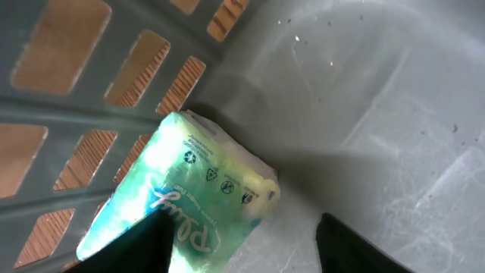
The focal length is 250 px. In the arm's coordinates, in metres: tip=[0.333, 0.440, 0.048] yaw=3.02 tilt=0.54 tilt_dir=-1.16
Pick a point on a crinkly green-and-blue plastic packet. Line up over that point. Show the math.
Crinkly green-and-blue plastic packet: pixel (195, 177)
Spot straight below the gripper: (240, 224)
Error right in the picture ≈ -0.012 m
Error up in the picture ≈ 0.020 m
Picture right, in the arm's axes = (cos(yaw), sin(yaw)) = (cos(3.02), sin(3.02)) = (-0.993, 0.121)
Picture up, in the arm's axes = (-sin(yaw), cos(yaw)) = (-0.121, -0.993)
Move = error right × picture right + error up × picture up = -0.012 × (-0.993, 0.121) + 0.020 × (-0.121, -0.993) = (0.009, -0.021) m
New position = tip + move = (0.333, 0.440) + (0.009, -0.021) = (0.342, 0.419) m
Distance to move = √(0.009² + (-0.021)²) = 0.023 m
Lined up to begin with (within 0.02 m)? 0.023 ≥ 0.02, so no
